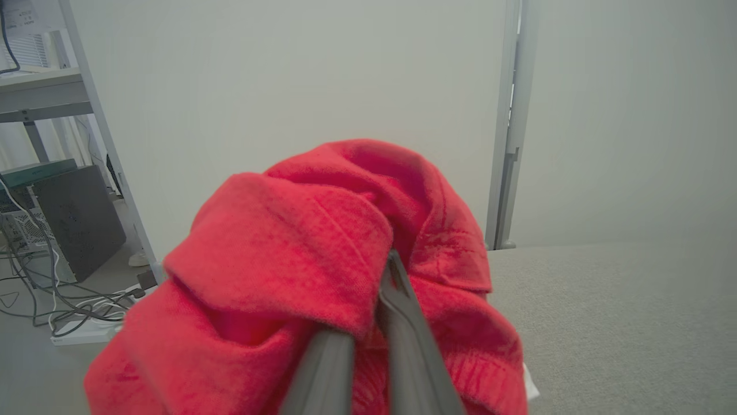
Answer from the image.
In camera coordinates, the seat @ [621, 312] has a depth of 0.315 meters.
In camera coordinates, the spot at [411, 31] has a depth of 0.619 meters.
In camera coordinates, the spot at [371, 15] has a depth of 0.605 meters.
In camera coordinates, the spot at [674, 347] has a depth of 0.259 meters.
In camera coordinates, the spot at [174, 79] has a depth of 0.638 meters.
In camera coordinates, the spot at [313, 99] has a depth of 0.663 meters.
